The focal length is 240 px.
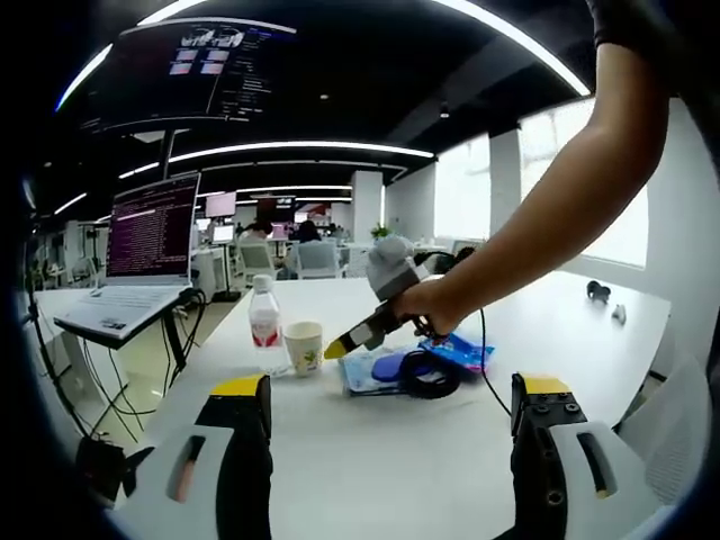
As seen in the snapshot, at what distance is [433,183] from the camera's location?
4827mm

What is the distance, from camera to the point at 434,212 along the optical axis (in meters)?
4.904

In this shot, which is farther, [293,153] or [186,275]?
[293,153]

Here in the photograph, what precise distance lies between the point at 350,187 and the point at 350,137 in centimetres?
205.9

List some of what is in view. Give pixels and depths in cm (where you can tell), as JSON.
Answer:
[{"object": "light blue packet", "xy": [362, 377], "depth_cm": 37.8}, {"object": "laptop", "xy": [135, 264]}, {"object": "white table", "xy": [371, 473], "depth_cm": 19.5}, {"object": "clear water bottle", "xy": [266, 326]}, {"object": "paper cup", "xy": [304, 347], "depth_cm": 36.0}]

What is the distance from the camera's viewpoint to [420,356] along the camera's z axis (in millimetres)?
422

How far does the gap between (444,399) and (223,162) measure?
19.960ft

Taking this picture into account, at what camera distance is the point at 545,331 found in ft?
1.808

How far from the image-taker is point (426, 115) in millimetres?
2997

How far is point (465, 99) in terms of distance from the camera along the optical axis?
2.363 m

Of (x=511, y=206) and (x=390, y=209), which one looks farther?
(x=390, y=209)

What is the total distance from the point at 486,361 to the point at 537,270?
0.236 meters

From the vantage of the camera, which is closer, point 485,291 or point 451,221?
point 485,291

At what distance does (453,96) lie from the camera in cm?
232.5

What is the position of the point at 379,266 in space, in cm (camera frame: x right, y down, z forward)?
(-0.5, -1.5, 31.5)

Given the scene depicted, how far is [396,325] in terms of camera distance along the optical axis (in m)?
0.319

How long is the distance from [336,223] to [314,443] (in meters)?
6.075

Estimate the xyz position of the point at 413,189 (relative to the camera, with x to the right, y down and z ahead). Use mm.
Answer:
(746, -2196, 5645)
